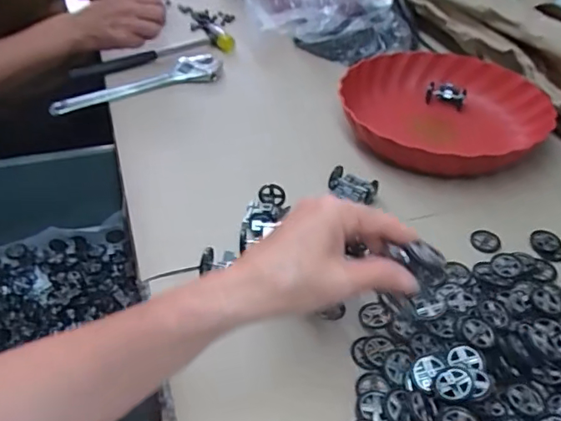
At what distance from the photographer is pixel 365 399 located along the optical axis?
1.205 ft

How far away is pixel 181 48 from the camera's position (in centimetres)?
78.8

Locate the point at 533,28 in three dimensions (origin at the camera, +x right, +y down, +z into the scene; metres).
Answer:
(0.314, -0.226, 0.641)

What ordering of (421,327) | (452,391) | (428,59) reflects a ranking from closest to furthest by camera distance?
(452,391) < (421,327) < (428,59)

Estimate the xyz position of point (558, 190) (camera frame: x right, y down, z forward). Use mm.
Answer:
(304, -21, 562)

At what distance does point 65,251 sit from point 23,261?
0.185 ft

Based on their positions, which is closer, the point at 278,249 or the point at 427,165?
the point at 278,249

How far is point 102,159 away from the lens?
70.2 centimetres

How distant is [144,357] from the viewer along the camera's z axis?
0.309 metres

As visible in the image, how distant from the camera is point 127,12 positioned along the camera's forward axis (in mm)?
717

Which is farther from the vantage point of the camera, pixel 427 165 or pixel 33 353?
pixel 427 165

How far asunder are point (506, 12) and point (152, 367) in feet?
2.060

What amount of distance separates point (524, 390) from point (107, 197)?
581mm

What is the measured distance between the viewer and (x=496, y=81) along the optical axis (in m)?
0.687

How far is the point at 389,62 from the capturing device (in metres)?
0.697

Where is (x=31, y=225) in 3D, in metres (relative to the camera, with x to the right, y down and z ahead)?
(-0.362, 0.022, 0.749)

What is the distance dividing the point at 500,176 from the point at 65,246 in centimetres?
60.6

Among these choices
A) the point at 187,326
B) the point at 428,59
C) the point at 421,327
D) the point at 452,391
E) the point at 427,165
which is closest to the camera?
the point at 187,326

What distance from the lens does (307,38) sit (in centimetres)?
79.2

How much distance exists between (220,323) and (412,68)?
52.3 cm

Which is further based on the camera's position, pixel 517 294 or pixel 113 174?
pixel 113 174

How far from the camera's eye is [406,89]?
0.713 meters

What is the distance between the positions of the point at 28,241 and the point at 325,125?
466 millimetres
